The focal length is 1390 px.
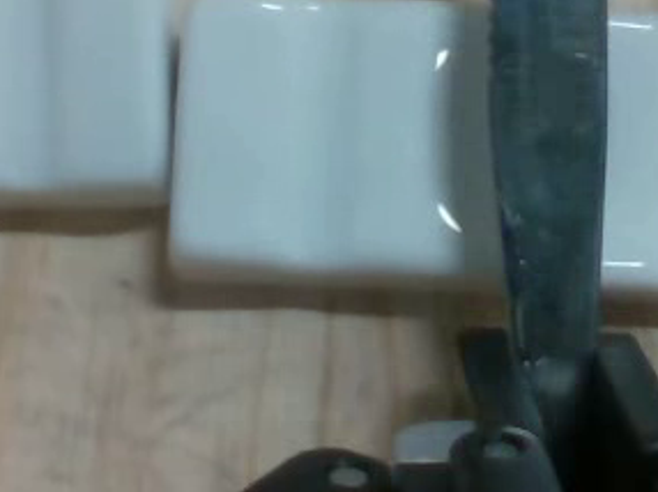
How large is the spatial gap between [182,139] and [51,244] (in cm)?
3.1

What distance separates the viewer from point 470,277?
210 millimetres

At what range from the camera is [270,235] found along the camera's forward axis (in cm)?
21.1

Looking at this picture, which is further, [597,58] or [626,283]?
[626,283]

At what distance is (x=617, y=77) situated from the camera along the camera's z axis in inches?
8.34

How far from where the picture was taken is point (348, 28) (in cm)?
21.2

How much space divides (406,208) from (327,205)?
0.012m

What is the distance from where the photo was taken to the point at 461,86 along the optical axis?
0.211 metres

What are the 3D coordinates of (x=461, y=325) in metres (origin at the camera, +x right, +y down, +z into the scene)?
(0.021, 0.013, 0.224)

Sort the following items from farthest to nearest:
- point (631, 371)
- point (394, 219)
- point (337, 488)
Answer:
point (394, 219) > point (631, 371) > point (337, 488)

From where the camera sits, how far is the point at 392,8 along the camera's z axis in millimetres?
213

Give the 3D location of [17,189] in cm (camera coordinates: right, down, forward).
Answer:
(-4.9, -0.9, 21.7)

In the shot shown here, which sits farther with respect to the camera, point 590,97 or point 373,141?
point 373,141

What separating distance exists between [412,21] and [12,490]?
0.096 metres

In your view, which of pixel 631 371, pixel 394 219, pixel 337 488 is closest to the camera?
pixel 337 488

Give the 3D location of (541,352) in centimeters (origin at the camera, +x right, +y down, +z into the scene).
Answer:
(2.7, 1.3, 17.6)

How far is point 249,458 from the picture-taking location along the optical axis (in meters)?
0.221

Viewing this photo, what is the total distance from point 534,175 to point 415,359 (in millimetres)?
54

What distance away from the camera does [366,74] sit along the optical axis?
21.1cm

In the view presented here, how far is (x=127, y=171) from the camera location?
216 mm

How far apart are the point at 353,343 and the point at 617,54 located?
62mm

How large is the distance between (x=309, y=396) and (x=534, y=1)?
0.077 m

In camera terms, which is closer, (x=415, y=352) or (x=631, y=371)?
(x=631, y=371)
